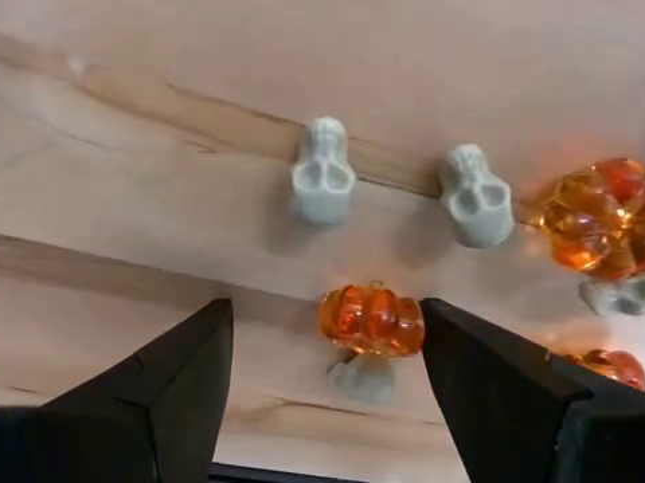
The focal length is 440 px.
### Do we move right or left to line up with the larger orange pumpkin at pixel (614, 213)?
Right

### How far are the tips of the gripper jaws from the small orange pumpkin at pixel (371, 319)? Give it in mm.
15 millimeters

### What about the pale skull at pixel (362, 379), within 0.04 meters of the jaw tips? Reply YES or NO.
YES

